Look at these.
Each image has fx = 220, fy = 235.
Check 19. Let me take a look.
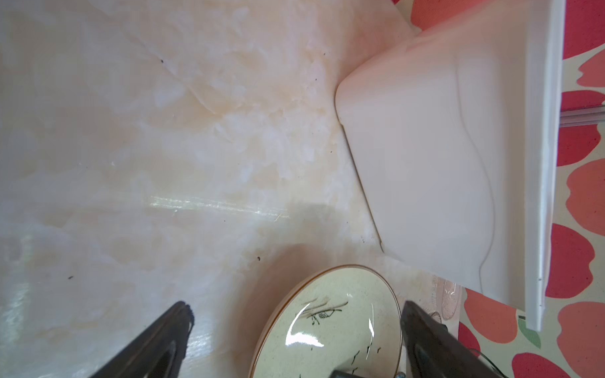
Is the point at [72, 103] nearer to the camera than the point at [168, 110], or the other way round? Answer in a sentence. It looks like the point at [72, 103] is nearer.
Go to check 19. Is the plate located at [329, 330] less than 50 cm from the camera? Yep
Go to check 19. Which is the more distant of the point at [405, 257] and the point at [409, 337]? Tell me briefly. The point at [405, 257], by depth.
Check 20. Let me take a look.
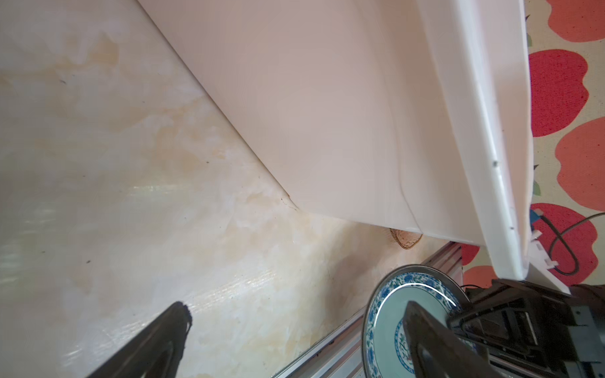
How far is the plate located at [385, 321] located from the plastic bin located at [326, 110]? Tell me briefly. ~23.2 cm
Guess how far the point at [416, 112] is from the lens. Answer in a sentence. I'd say 8.9 cm.
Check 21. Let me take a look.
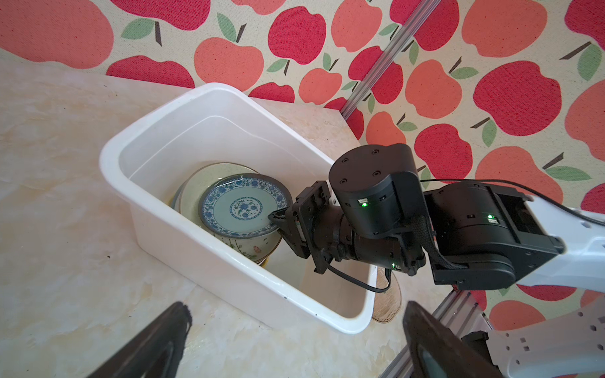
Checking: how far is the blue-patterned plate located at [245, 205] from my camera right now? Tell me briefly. Roughly 36.4 cm.
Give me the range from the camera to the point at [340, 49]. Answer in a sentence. It's about 71.3 cm away.
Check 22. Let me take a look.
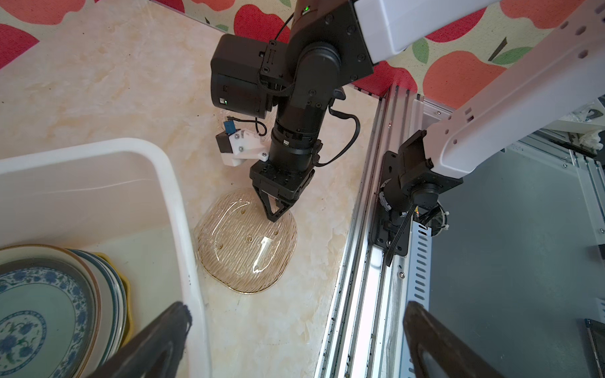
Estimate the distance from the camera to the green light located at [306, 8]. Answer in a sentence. The depth is 18.3 cm.
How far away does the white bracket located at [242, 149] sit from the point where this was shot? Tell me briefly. Looks like 30.5 cm.
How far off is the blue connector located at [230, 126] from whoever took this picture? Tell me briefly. 29.0 cm from the camera.
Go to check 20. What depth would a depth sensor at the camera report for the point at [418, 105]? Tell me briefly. 8.7 cm from the camera.
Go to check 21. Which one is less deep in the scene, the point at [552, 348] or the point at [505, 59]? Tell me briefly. the point at [552, 348]
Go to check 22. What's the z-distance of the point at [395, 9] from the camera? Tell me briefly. Estimated at 15.2 cm.
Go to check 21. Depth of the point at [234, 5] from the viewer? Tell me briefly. Looks like 48.0 cm.
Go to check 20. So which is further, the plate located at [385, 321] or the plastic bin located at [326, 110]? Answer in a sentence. It's the plate.
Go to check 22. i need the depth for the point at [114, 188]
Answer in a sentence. That's 23.3 cm.
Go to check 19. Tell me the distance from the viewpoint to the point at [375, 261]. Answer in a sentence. The camera is 36.4 cm from the point at [375, 261].
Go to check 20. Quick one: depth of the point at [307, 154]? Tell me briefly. Maybe 16.2 cm.
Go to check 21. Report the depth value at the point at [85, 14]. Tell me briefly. About 37.7 cm.
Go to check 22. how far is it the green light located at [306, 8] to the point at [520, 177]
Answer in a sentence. It comes to 62.9 cm.
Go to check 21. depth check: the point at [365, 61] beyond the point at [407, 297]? Yep
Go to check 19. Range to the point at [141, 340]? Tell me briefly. Maybe 7.0 cm.
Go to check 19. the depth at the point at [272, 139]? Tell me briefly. Depth: 22.0 cm.
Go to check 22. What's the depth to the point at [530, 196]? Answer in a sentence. That's 52.1 cm.
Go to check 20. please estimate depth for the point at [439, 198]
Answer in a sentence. The camera is 11.7 cm from the point at [439, 198].
